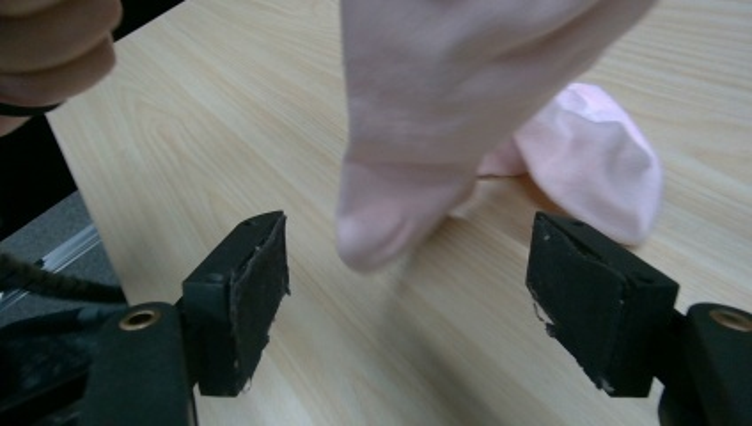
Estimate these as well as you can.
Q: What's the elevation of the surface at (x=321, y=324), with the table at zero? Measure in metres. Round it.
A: Around 0.00 m
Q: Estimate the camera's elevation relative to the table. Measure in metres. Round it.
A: Around 0.16 m
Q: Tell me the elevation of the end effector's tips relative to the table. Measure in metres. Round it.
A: Around 0.06 m
